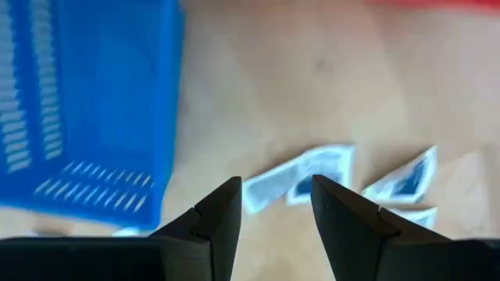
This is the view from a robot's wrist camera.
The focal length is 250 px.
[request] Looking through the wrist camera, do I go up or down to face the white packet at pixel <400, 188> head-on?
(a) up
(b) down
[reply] b
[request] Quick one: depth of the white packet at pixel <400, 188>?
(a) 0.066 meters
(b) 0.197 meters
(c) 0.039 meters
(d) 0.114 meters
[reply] b
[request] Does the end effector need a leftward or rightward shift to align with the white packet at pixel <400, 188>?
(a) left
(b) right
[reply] b
